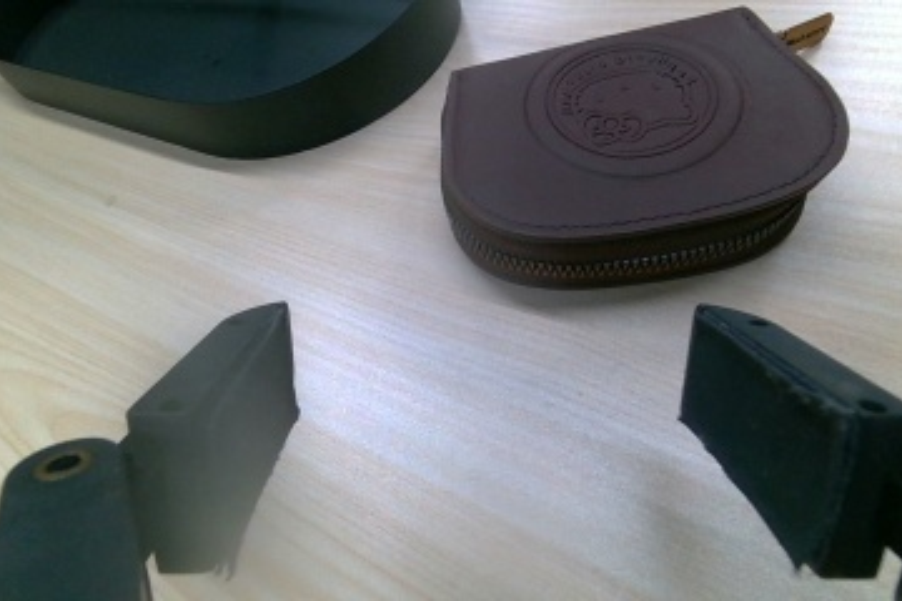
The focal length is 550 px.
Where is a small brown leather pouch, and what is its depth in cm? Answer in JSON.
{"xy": [642, 143], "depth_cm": 14.9}
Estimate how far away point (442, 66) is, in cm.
22.9
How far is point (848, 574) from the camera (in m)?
0.068
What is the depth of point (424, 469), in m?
0.142
